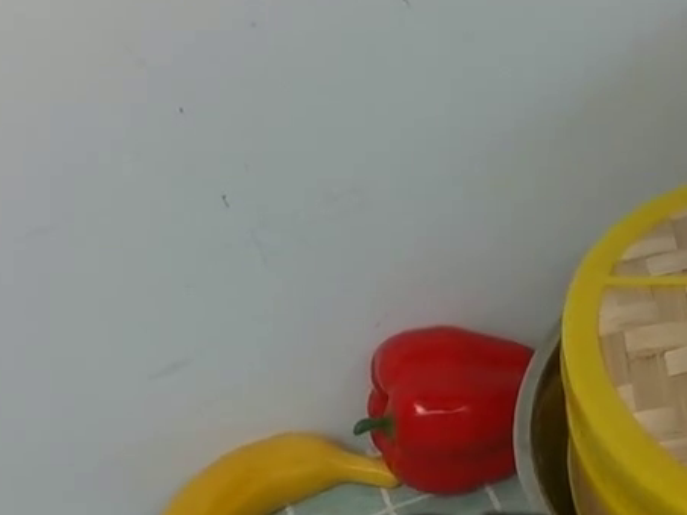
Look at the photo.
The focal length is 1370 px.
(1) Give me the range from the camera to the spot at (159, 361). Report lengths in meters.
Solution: 0.638 m
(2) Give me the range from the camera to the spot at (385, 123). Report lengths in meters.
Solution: 0.606 m
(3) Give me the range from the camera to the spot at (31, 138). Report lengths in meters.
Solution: 0.563 m
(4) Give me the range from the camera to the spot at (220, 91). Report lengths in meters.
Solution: 0.576 m
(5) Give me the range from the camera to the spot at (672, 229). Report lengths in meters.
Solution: 0.590 m
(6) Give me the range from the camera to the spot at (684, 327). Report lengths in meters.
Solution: 0.540 m
